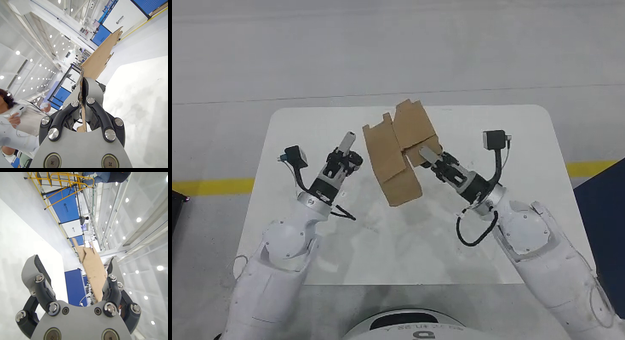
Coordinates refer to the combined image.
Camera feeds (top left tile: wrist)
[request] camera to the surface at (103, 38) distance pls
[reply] 3.21 m
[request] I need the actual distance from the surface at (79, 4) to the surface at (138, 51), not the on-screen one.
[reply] 4.28 m
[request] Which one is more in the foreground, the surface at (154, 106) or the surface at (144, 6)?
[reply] the surface at (154, 106)
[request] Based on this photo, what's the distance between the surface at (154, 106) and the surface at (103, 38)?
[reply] 3.65 m
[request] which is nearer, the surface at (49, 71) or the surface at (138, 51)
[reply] the surface at (138, 51)
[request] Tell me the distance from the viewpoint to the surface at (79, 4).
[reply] 3.69 m
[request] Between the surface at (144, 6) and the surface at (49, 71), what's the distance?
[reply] 6.14 m
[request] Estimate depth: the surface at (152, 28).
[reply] 1.56 m
